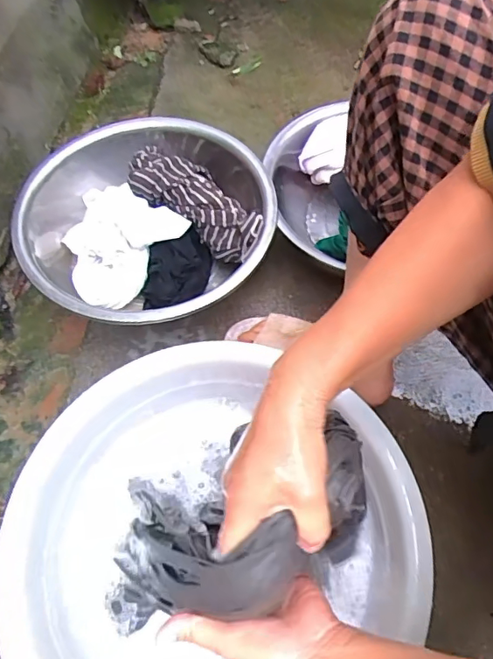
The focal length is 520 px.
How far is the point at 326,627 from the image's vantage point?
37.6cm

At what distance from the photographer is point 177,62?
3.697ft

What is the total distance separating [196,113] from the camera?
1.044 meters

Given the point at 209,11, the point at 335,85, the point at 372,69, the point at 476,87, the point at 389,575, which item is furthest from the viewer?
the point at 209,11

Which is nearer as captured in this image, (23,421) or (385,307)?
(385,307)

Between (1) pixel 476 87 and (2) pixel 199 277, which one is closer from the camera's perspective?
(1) pixel 476 87

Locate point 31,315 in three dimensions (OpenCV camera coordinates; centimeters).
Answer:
(-33.8, -2.3, 82.4)

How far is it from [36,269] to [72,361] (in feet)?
0.489

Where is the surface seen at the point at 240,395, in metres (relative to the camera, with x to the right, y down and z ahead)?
(-0.007, 0.079, 0.634)

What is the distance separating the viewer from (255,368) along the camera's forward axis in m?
0.596

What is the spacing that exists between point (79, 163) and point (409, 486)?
726 mm

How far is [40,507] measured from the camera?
0.538m

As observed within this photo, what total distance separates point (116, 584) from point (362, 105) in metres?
0.528

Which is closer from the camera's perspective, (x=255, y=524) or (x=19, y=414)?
(x=255, y=524)

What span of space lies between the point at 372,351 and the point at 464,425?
1.409 feet

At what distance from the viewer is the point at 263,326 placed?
2.487ft

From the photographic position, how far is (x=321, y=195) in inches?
36.59

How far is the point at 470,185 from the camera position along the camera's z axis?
0.333 metres

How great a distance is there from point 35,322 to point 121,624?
45.9cm

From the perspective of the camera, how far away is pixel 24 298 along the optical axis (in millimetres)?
848

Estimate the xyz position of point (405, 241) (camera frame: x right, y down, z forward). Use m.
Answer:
(0.107, -0.059, 0.346)

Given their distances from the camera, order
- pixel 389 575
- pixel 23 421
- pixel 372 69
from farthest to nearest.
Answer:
pixel 23 421, pixel 389 575, pixel 372 69

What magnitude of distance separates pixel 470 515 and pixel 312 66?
0.917m
